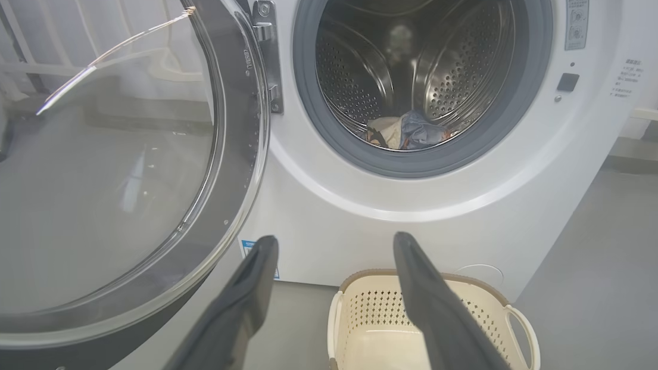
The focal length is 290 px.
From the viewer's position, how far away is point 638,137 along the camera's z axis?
4.173 ft

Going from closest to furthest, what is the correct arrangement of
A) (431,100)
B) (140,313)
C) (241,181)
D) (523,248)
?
(140,313), (241,181), (523,248), (431,100)

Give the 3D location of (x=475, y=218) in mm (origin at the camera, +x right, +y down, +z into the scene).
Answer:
(252, 59, 484)

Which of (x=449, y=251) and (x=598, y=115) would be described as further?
(x=449, y=251)

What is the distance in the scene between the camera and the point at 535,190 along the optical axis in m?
0.44

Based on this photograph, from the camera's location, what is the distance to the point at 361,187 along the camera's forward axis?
50.6 cm

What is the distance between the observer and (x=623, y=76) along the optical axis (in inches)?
13.60

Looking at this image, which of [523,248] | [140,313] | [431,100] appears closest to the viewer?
[140,313]

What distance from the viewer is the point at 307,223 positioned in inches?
21.32

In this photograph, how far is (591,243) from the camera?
78.2 centimetres

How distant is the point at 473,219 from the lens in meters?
0.49

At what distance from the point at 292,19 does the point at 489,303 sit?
0.54 m

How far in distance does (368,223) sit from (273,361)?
30.9cm

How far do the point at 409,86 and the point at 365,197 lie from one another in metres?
0.39

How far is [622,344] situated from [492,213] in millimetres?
439

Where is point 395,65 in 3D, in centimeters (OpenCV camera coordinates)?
(16.3, -29.4, 73.5)

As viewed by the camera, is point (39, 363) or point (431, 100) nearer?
point (39, 363)

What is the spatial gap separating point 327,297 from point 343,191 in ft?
0.86

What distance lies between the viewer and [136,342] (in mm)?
292

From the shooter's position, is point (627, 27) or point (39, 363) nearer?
point (39, 363)

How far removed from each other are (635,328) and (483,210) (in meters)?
0.50

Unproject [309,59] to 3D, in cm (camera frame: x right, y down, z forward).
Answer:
(-2.6, -17.0, 41.5)

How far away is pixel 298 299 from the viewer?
624 mm
